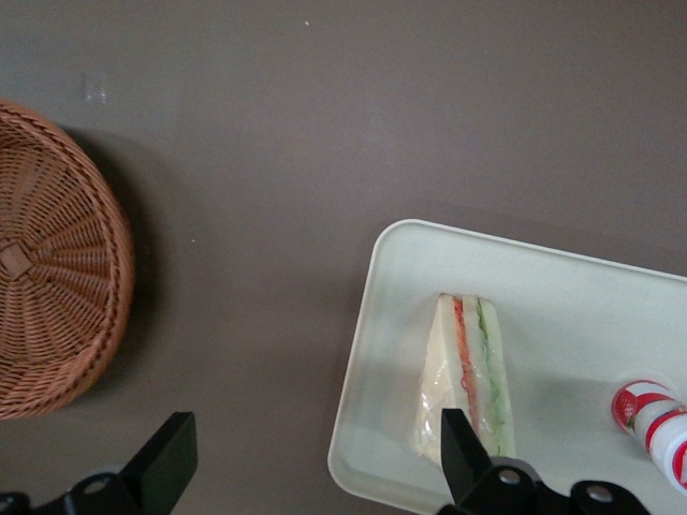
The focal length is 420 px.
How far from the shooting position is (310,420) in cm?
40.1

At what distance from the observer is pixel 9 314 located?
16.63 inches

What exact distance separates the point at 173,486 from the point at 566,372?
33.7 centimetres

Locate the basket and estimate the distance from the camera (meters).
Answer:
(54, 263), 0.411 meters

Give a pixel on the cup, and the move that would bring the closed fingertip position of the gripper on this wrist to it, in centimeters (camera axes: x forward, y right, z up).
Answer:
[654,420], offset (13.2, 23.2, -5.9)

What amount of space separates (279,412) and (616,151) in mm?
377

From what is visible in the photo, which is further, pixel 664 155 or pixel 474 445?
pixel 664 155

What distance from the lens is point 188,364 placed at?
16.26 inches

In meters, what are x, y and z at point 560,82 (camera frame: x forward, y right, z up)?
(0.338, 0.175, 0.148)

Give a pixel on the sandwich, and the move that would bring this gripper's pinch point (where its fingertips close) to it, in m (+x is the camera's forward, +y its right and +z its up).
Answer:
(469, 376), offset (0.137, 0.101, -0.029)

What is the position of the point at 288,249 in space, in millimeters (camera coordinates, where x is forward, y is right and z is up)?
(386, -54, 13)

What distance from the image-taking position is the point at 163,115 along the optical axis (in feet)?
1.276

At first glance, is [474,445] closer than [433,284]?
Yes

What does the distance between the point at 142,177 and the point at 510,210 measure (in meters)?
0.341

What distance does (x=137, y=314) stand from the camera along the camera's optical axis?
1.360 feet

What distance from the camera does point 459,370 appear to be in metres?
0.304

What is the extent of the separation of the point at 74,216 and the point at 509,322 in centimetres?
41.7

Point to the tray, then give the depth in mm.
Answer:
(580, 311), 352 mm

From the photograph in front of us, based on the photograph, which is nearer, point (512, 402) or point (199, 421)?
point (512, 402)

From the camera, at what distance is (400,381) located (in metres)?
0.381

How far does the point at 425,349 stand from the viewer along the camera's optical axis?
374 mm
